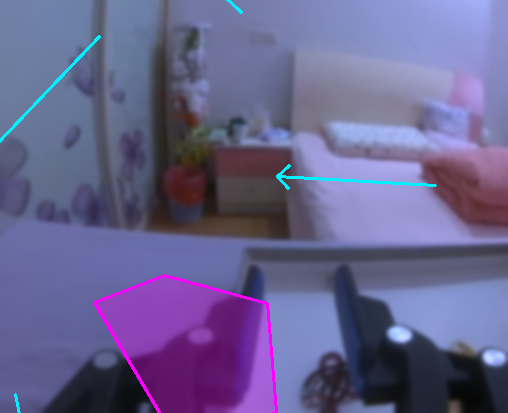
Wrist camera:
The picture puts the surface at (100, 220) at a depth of 1.3 m.
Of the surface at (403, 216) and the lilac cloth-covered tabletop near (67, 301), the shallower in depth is the lilac cloth-covered tabletop near (67, 301).
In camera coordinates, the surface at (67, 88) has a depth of 1.0 m.
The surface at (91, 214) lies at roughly 1.3 m from the camera.
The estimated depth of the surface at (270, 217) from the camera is 2.0 m.
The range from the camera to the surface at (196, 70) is 1.8 m.
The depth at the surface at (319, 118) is 2.0 m.
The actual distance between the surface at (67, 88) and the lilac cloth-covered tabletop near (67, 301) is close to 1.0 m.
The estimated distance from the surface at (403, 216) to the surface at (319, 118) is 1.1 m.
